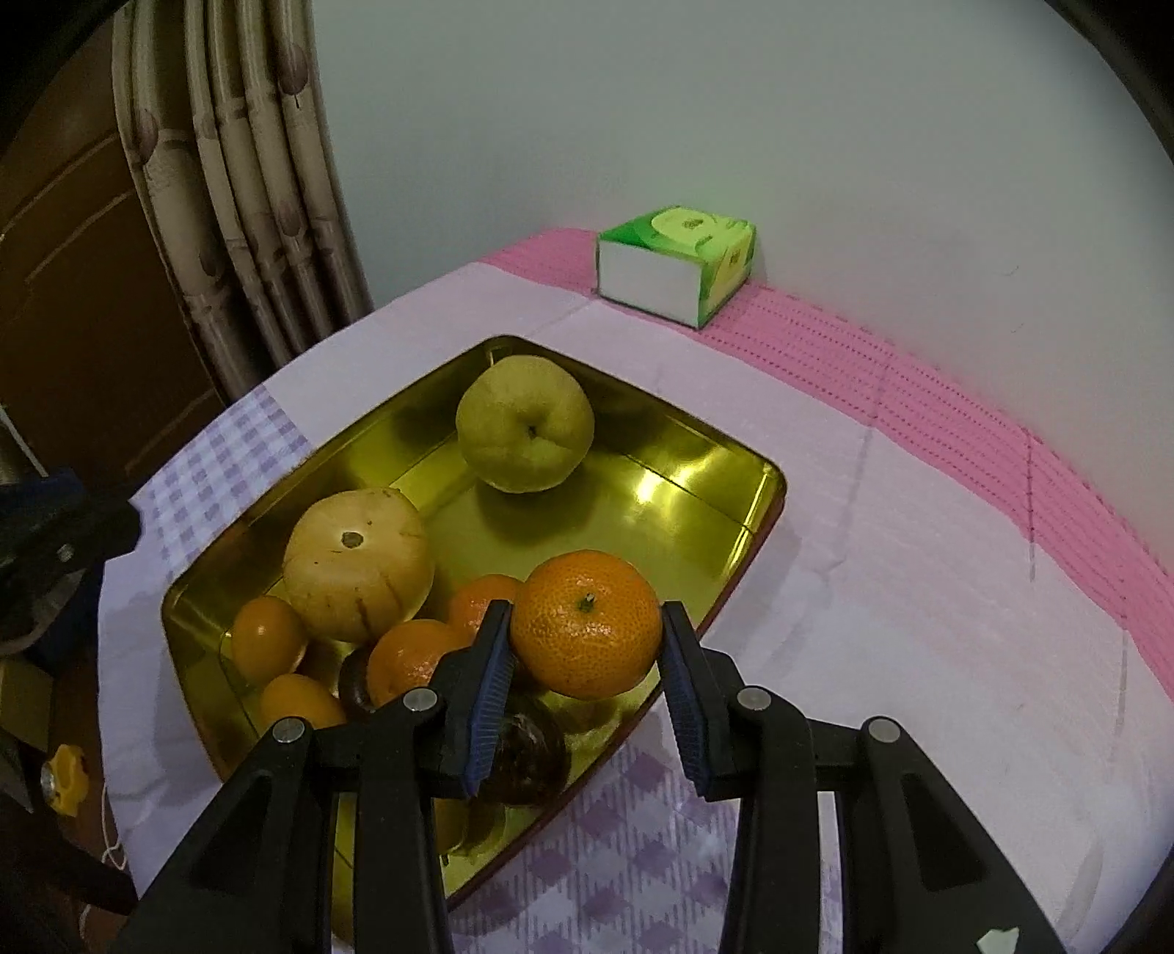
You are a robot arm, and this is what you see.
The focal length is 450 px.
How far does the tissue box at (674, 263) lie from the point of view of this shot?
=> Maybe 29 cm.
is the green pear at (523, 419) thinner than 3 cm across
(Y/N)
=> N
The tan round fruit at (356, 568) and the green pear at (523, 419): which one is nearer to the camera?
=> Closer: the tan round fruit
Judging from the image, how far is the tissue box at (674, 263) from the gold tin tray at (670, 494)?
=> Just about 19 cm.
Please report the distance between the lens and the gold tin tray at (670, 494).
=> About 22 cm.
